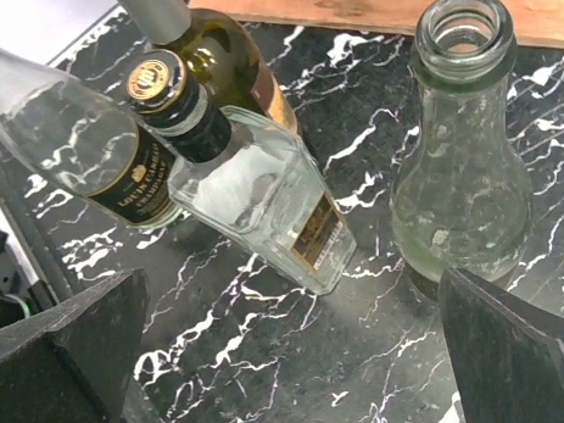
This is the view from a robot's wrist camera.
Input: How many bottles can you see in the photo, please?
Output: Four bottles
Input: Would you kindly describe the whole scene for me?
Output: Several glass bottles stand on a black surface with white marble-like veining, some bearing dark labels with gold-coloured details. A strip of wood runs along the top edge, and some dark items are partly visible at the left. Two dark gripper fingers reach in from the bottom corners.
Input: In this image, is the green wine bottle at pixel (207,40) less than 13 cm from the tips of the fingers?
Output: no
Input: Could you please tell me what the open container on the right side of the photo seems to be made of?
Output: It seems to be made of clear glass with a slight green tint.
